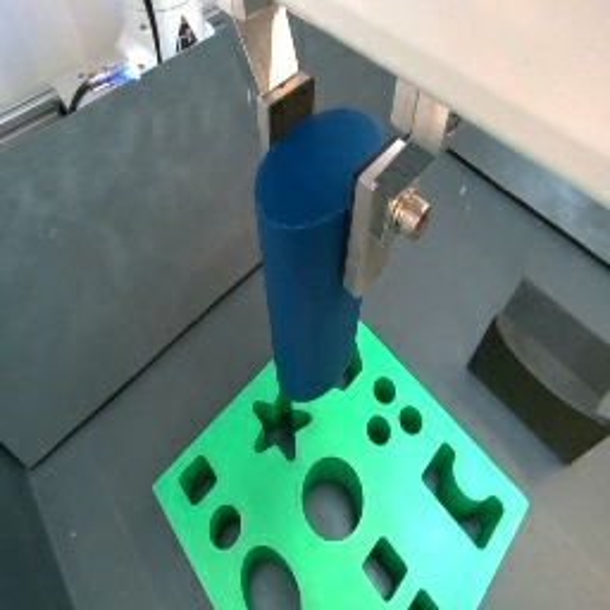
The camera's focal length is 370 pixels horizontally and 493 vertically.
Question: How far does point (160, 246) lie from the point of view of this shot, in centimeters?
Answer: 42.0cm

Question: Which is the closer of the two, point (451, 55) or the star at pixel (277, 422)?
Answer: point (451, 55)

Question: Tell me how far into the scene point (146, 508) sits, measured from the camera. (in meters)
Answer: 0.360m

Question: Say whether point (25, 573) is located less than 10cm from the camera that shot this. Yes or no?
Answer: no

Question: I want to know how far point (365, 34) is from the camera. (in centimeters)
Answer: 7.6cm

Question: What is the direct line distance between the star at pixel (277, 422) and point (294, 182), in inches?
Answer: 11.2in

